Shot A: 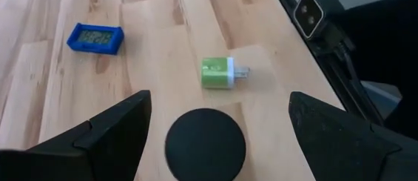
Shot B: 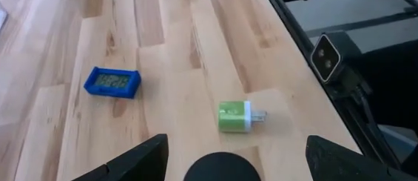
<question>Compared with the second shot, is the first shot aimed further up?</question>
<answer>No</answer>
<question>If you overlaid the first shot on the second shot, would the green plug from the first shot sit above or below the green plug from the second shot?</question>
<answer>Above</answer>
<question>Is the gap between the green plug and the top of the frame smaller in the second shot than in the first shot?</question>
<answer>No</answer>
